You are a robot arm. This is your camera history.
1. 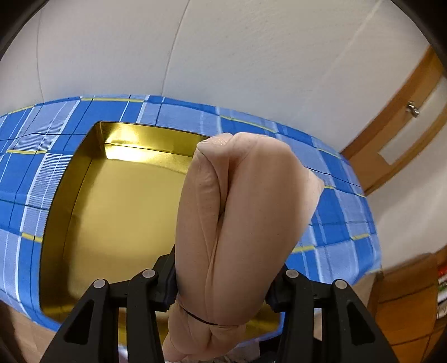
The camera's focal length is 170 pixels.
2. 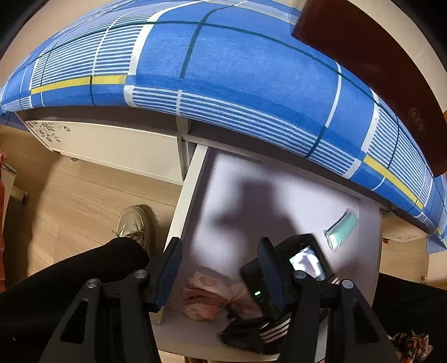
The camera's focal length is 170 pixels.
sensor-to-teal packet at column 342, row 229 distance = 30.6 centimeters
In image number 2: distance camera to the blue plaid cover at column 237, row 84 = 8.1 centimeters
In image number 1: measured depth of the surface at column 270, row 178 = 6.5 centimeters
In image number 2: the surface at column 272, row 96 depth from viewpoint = 8.3 centimeters
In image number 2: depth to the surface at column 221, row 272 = 27.3 centimeters
